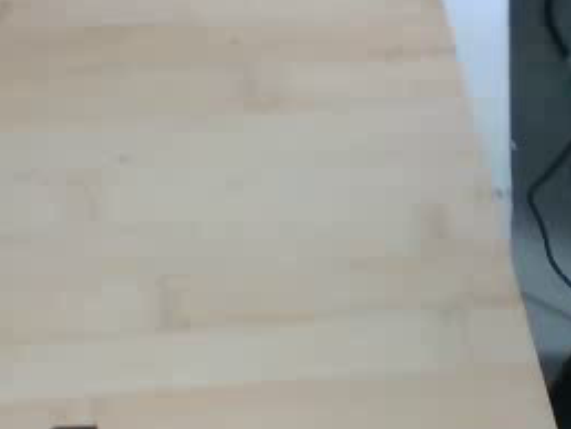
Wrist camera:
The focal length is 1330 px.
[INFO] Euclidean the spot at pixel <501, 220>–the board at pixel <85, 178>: 6.6 in
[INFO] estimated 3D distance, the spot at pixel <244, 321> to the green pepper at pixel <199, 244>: can't see any green pepper
